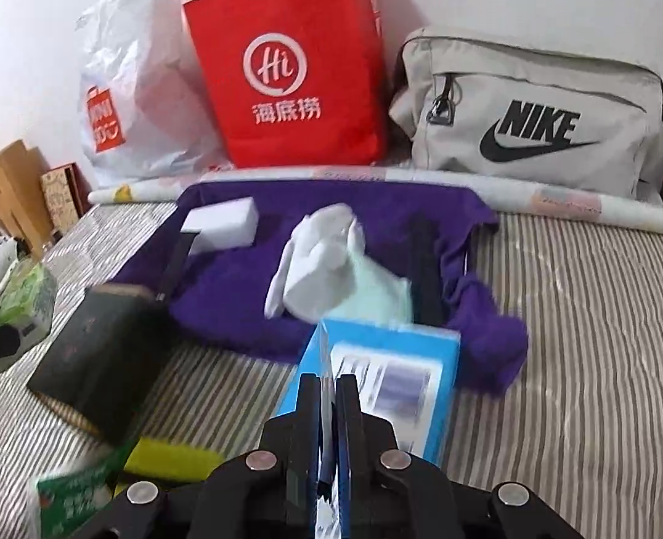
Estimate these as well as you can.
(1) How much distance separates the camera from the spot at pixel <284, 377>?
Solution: About 279 mm.
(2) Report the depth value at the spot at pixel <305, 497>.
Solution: Depth: 64 mm.
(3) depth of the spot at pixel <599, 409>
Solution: About 209 mm from the camera.
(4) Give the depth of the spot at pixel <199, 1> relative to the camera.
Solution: It's 380 mm away.
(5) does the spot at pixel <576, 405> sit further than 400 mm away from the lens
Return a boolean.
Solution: False
